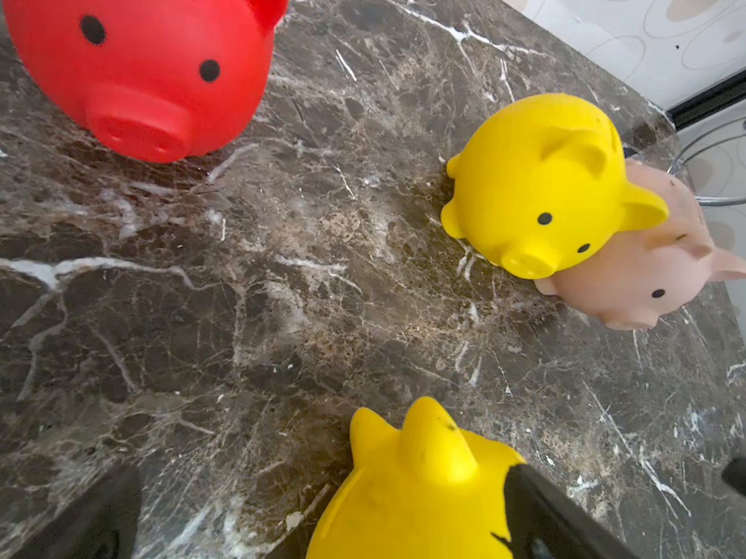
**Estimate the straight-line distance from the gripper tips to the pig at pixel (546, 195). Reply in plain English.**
Distance from the fingertips to the pig at pixel (546, 195): 203 mm.

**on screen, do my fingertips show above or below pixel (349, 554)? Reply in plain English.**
In the 2D image, the fingertips are above pixel (349, 554).

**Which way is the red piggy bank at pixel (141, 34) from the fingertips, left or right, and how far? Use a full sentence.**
With respect to the gripper tips, the lateral displacement of the red piggy bank at pixel (141, 34) is 58 mm left.

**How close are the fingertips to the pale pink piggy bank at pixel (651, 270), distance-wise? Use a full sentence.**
Measured from the fingertips, the pale pink piggy bank at pixel (651, 270) is 280 mm away.

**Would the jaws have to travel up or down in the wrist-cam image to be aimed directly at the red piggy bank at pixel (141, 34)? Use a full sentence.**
To face the red piggy bank at pixel (141, 34) head-on, the arm should shift in its camera frame up.

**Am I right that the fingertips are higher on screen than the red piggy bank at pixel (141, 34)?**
No.

